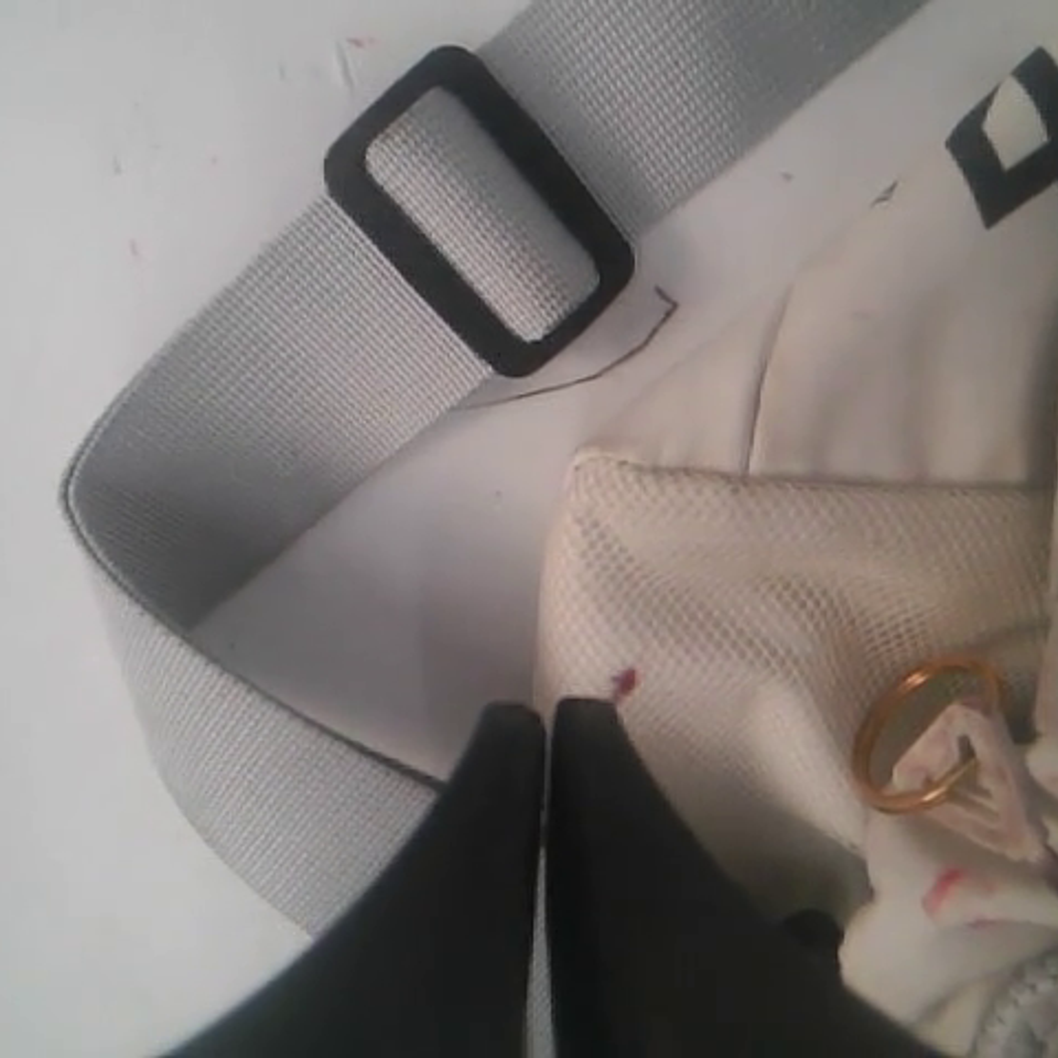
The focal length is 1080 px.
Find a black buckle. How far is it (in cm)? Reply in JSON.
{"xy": [455, 71], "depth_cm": 15.7}
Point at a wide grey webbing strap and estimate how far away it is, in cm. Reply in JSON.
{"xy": [316, 364], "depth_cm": 15.9}
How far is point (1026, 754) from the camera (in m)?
0.157
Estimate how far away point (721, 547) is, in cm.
17.0
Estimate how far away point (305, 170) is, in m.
0.169
